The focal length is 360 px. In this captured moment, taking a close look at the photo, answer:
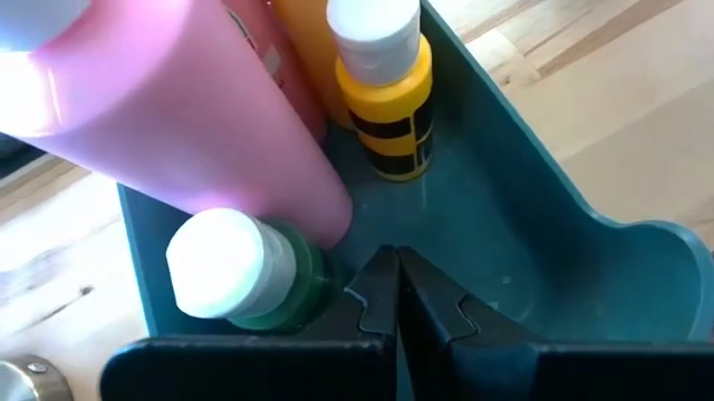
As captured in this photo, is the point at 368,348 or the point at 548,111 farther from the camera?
the point at 548,111

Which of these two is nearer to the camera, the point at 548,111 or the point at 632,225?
the point at 632,225

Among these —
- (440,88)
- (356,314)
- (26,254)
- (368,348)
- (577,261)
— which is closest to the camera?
(368,348)

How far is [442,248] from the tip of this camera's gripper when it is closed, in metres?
0.072

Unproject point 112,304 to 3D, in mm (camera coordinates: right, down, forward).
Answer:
(-140, 57, 203)

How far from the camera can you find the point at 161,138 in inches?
2.69

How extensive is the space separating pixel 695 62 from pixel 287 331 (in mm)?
234

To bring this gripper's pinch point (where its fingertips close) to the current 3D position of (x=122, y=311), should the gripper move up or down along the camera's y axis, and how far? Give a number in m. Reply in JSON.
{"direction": "down", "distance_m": 0.041}

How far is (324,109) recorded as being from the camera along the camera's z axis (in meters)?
0.192

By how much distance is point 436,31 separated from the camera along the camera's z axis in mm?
159

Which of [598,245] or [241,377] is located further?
[598,245]

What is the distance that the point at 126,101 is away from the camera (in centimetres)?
6.0

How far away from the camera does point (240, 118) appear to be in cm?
8.0

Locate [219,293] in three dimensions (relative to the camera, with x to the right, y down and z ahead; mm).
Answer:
(-32, 21, 83)

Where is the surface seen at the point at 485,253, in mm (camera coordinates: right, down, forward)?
(59, 24, 170)

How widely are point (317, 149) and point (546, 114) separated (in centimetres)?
13.0

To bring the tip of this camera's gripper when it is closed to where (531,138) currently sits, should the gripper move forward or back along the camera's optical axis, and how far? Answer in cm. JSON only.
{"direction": "forward", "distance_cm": 2.2}

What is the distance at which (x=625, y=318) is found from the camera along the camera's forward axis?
0.355 ft

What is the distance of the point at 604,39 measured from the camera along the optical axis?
0.195 m

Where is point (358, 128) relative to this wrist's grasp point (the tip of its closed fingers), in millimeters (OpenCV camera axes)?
(-10, -49, 37)

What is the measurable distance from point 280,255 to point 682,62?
0.223 m

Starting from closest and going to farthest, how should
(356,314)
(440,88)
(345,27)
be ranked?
(356,314) < (345,27) < (440,88)

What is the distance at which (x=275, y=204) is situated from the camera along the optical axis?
4.42 inches

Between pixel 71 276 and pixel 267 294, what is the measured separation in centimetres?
19.4

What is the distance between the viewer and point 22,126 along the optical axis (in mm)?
62

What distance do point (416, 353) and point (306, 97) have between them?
0.427ft

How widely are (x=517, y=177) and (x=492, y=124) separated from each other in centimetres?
2.4
